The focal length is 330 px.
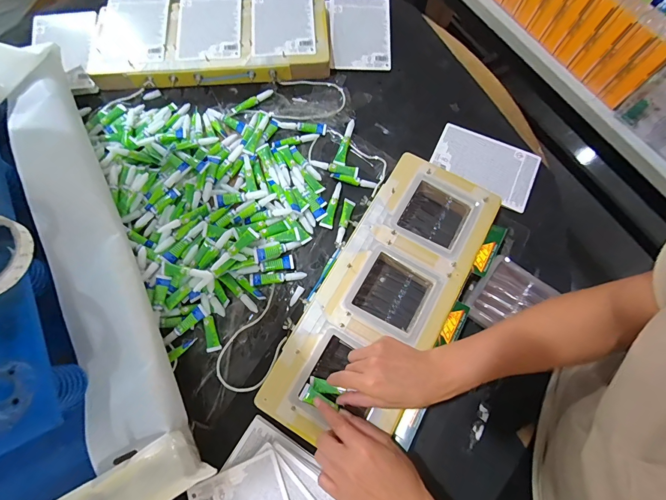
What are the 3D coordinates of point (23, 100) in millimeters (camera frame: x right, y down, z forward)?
(-451, -217, 482)

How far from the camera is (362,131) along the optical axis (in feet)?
1.919

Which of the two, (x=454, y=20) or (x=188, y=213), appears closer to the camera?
(x=188, y=213)

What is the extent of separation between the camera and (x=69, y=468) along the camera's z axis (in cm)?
34.4

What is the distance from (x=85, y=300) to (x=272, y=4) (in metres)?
0.601

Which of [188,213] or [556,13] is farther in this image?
[556,13]

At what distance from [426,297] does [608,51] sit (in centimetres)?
54.5

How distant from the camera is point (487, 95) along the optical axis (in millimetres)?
611

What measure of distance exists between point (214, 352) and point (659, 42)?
0.795 metres

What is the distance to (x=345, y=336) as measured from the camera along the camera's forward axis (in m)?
0.438

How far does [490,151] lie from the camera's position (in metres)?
0.564

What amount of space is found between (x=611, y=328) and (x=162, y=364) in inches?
19.56

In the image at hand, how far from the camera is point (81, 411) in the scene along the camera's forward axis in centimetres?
36.5

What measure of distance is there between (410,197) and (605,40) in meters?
0.450

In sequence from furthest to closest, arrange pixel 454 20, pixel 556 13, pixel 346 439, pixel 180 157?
pixel 454 20 > pixel 556 13 > pixel 180 157 > pixel 346 439

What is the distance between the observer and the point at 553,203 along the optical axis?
0.546 metres

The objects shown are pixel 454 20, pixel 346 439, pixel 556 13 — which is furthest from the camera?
pixel 454 20

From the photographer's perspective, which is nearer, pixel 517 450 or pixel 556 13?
pixel 517 450

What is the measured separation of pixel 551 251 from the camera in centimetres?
51.1

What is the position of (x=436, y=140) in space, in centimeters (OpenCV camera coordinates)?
(18.1, -19.3, 57.9)

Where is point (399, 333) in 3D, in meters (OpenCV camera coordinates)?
(0.089, 0.111, 0.439)

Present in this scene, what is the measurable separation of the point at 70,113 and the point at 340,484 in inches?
24.88

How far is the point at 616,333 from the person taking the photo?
0.331 metres
